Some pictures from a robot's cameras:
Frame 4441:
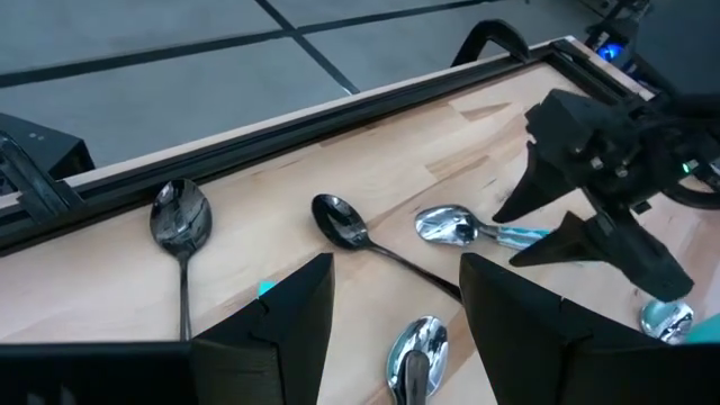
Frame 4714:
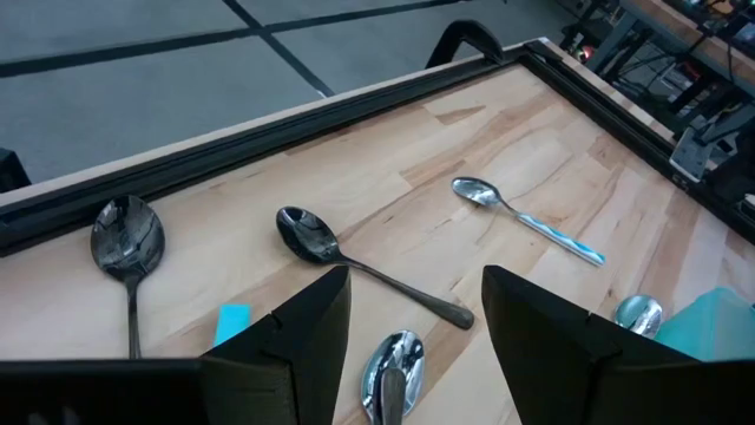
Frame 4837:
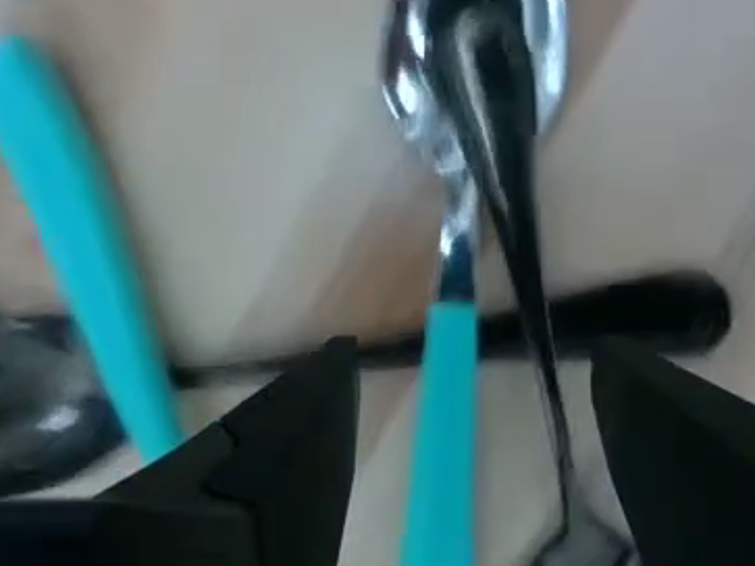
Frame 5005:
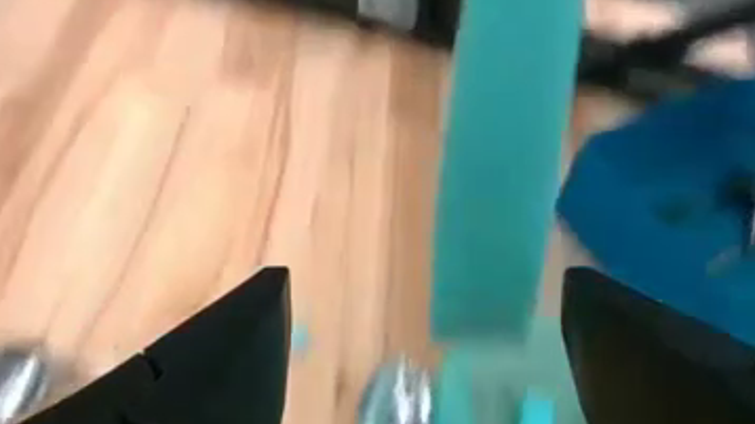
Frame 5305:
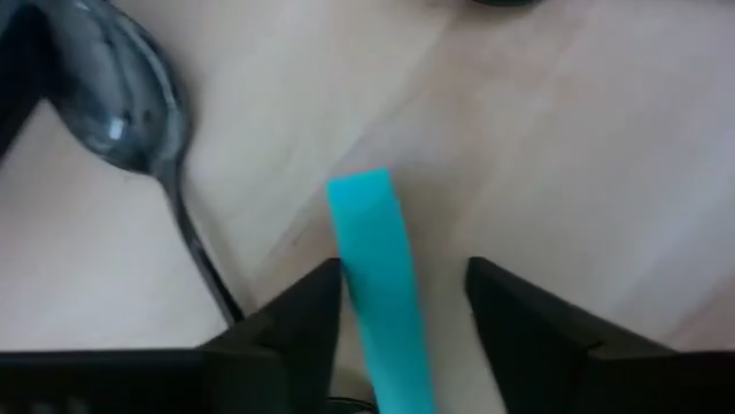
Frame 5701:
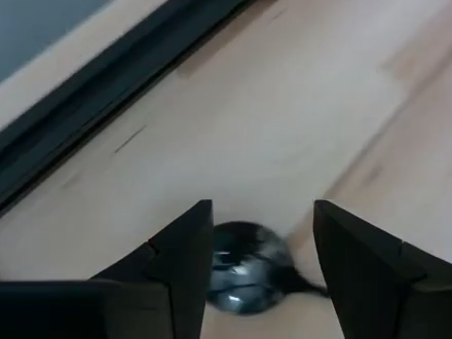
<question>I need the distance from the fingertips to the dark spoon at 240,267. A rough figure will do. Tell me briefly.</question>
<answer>Something like 0.03m.</answer>
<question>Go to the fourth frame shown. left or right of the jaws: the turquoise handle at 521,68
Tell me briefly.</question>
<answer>Looks like right.</answer>
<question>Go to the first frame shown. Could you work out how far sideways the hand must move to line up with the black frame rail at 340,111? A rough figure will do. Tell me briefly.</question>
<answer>0.03m left, roughly.</answer>
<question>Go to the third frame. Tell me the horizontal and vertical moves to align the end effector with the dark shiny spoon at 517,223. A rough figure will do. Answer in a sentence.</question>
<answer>It needs 0.01m right and 0.01m up.</answer>
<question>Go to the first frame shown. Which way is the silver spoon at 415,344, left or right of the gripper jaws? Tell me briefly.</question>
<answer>Right!</answer>
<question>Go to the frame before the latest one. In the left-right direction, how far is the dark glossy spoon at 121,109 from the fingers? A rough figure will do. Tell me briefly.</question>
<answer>About 0.07m left, I think.</answer>
